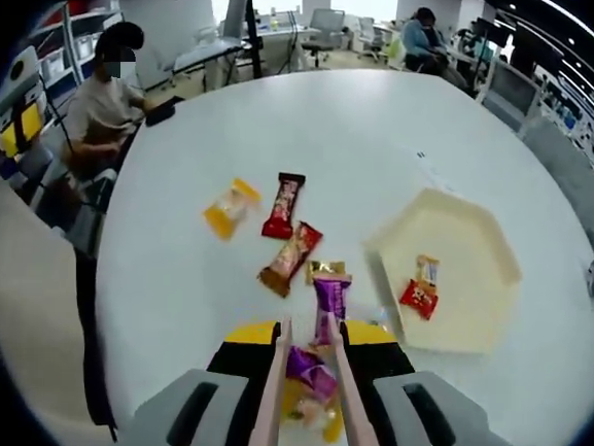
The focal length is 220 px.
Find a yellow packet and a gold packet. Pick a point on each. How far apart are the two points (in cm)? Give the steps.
Yellow packet: at (228, 212), depth ≈ 25.4 cm
Gold packet: at (328, 267), depth ≈ 23.1 cm
Difference in the image plane ≈ 13.5 cm
Depth difference = 25.4 − 23.1 = 2.3 cm
Distance = √(difference in the image plane² + depth difference²) = √(13.5² + 2.3²) = 13.7 cm
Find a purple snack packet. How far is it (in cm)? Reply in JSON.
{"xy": [305, 367], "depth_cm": 15.9}
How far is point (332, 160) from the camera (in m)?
0.331
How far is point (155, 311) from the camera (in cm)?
19.5
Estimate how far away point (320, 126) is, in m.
0.389
